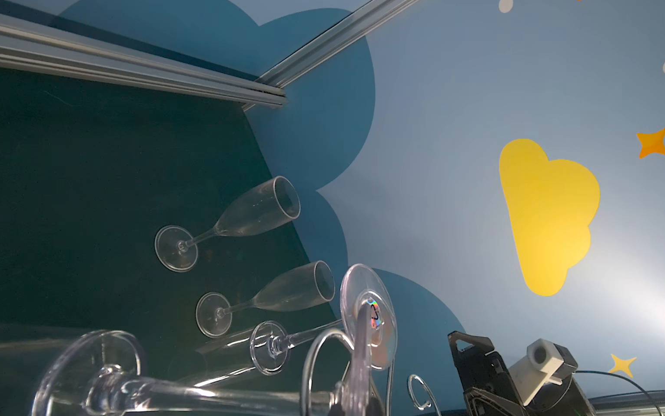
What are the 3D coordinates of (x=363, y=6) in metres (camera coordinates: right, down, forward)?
(0.064, -0.362, 0.626)

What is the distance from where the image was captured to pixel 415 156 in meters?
0.697

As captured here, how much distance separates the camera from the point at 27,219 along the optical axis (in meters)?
0.323

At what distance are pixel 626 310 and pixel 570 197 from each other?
0.293m

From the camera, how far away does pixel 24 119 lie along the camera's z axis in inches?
14.11

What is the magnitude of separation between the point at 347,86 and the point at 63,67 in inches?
19.58

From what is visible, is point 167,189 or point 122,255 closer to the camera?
point 122,255

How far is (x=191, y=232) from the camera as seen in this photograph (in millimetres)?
488

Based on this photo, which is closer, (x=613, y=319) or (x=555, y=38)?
(x=555, y=38)

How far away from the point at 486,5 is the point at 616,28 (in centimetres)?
22.7

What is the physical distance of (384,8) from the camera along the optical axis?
62.7 centimetres

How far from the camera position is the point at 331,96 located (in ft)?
2.399

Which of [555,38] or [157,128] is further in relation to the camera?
[555,38]

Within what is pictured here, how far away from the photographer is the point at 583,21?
0.552 metres

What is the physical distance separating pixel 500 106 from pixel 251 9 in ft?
1.626

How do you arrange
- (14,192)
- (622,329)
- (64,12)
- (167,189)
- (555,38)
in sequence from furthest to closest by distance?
(622,329) > (555,38) > (167,189) > (64,12) > (14,192)

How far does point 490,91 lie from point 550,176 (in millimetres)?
214

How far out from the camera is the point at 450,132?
663mm

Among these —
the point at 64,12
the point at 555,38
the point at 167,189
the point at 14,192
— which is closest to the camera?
the point at 14,192

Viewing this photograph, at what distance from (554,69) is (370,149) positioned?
39.1 centimetres

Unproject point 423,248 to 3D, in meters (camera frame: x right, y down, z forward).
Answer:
(0.237, 0.104, 0.739)

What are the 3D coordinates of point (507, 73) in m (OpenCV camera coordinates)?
(0.354, -0.248, 0.606)

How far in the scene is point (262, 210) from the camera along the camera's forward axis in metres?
0.368
